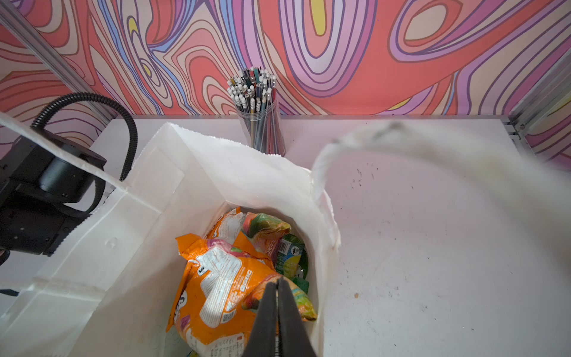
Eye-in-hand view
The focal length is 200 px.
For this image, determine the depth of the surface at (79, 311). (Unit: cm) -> 14.9 centimeters
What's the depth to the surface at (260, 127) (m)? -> 0.401 meters
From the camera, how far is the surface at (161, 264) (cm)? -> 21.4 centimeters
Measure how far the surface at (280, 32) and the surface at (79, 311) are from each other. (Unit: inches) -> 20.0 inches
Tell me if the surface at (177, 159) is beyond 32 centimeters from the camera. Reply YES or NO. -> NO
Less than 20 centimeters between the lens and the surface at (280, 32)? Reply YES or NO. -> NO
